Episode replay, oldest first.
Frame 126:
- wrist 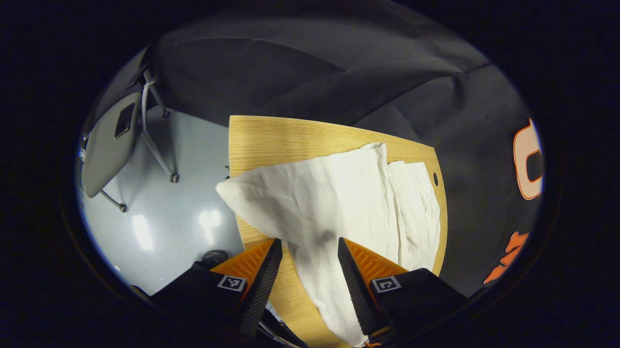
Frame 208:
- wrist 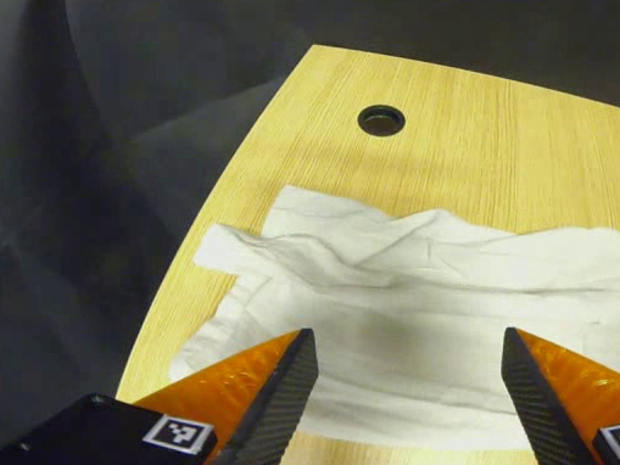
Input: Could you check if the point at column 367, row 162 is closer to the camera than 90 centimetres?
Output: yes
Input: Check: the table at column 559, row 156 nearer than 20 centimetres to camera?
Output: no
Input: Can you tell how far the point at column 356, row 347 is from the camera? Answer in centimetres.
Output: 29.9
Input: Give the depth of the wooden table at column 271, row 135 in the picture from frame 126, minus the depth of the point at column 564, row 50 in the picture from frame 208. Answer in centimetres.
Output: -20.1
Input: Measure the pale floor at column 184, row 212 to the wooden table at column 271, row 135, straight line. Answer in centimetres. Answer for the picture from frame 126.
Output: 78.7
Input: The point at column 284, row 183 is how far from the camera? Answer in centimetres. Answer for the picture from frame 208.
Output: 41.0
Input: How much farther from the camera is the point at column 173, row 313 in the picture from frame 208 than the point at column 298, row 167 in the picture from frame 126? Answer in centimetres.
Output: 17.6
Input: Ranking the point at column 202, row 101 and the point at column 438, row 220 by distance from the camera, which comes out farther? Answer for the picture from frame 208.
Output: point at column 202, row 101
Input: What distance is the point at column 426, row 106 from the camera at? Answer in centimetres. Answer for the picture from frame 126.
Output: 41.7
